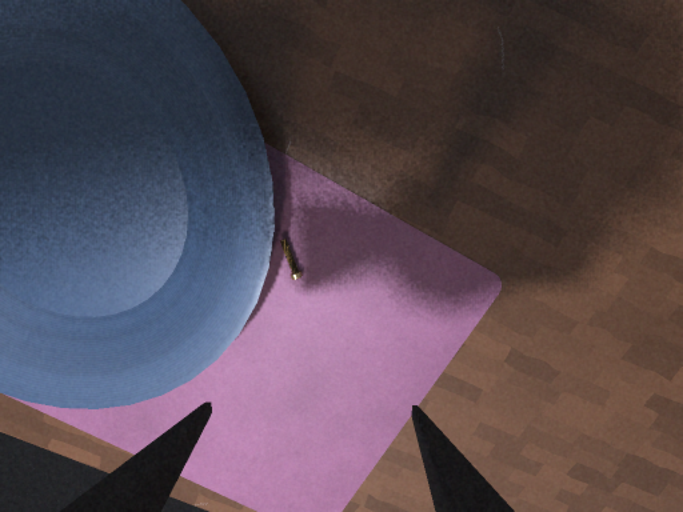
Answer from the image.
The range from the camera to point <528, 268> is 163 millimeters.
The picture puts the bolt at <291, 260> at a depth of 161 millimeters.
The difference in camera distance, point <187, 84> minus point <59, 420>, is -59 millimeters.
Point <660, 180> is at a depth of 151 millimeters.
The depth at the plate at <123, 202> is 158 millimeters.
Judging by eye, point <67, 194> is 158 millimeters from the camera.
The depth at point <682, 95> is 143 millimeters.
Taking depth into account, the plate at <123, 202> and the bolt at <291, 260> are 89 millimeters apart.
